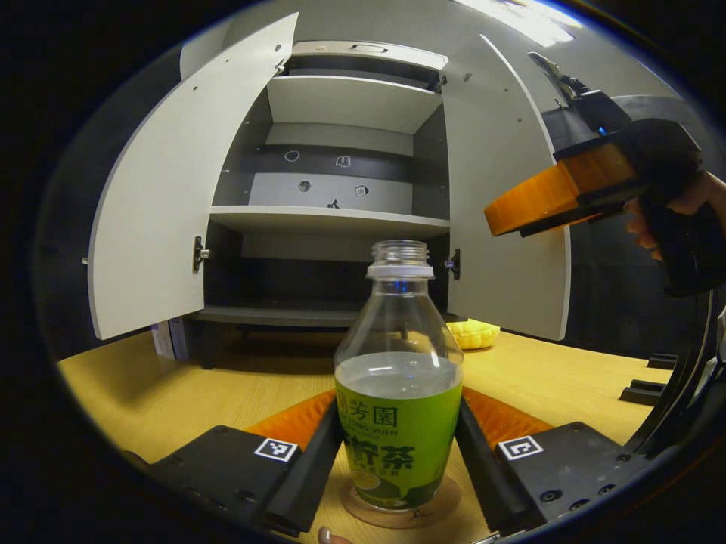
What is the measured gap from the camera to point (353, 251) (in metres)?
0.678

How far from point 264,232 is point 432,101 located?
2.058 feet

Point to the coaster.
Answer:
(401,508)

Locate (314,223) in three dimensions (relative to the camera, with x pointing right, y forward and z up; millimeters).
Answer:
(-99, 476, 111)

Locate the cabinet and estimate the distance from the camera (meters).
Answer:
(337, 219), 0.441 meters

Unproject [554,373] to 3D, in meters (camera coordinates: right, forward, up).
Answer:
(0.397, 0.350, -0.249)

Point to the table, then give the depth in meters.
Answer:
(564, 378), 0.318 meters

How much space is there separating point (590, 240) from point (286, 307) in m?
1.123

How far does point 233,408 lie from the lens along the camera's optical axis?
0.909ft

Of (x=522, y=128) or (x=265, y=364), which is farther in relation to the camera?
(x=265, y=364)

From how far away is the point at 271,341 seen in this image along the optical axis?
0.615m

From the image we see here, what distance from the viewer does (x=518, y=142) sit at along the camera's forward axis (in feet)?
0.831

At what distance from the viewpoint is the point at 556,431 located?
5.1cm

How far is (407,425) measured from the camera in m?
0.079

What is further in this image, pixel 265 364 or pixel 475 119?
pixel 265 364

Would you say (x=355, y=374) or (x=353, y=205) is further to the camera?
(x=353, y=205)

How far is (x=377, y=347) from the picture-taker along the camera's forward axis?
0.306 ft

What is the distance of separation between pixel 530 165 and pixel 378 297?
313 millimetres

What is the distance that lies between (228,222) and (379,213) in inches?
12.41

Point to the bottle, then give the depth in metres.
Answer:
(398, 392), 0.081 metres

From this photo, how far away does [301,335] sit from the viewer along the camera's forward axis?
2.292 feet
